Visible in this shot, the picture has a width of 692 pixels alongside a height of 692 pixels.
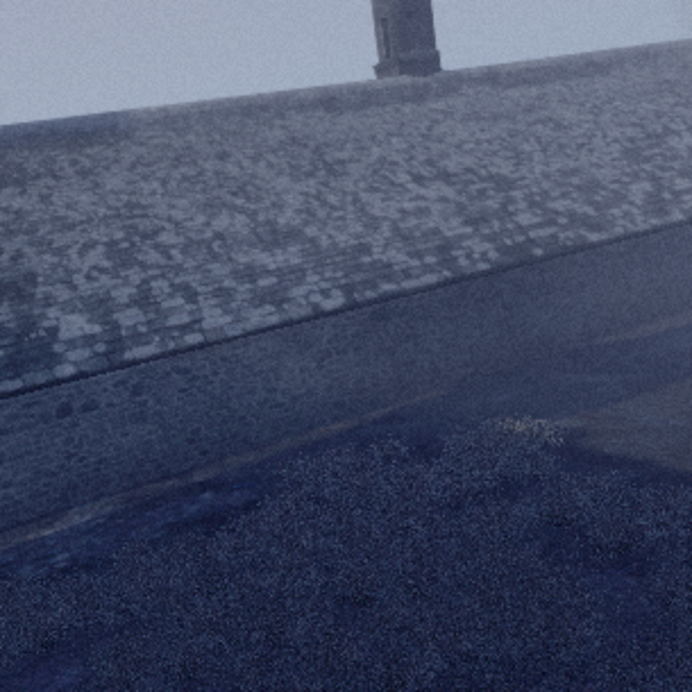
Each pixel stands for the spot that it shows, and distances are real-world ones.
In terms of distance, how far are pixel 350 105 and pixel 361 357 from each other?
10.3 meters

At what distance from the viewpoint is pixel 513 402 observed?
18369mm

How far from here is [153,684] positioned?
8.17 meters

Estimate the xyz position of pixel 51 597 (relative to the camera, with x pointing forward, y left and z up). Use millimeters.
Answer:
(10387, 4577, -3906)

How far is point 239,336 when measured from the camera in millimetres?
16863

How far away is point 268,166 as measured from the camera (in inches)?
846

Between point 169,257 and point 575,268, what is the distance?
39.0 ft

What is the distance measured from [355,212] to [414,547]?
472 inches

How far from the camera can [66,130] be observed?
20274 mm

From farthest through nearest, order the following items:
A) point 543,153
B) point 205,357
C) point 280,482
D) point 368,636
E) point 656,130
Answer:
1. point 656,130
2. point 543,153
3. point 205,357
4. point 280,482
5. point 368,636

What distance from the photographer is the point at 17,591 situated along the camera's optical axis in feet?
35.2

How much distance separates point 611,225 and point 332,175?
8.44m

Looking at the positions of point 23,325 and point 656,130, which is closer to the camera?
point 23,325

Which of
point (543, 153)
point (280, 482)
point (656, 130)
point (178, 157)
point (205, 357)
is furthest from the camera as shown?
point (656, 130)

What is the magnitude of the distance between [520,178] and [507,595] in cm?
1754

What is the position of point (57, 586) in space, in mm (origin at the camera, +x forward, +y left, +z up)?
(10801, 4638, -3867)

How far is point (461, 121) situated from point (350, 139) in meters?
4.56

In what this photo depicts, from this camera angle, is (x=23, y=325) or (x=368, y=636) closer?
(x=368, y=636)

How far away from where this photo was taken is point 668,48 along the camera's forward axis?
33533 mm

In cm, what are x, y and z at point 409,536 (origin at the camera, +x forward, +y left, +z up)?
(1126, -89, -293)

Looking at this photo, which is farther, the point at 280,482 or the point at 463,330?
the point at 463,330

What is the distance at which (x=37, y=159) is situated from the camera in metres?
19.0

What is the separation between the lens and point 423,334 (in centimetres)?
2000
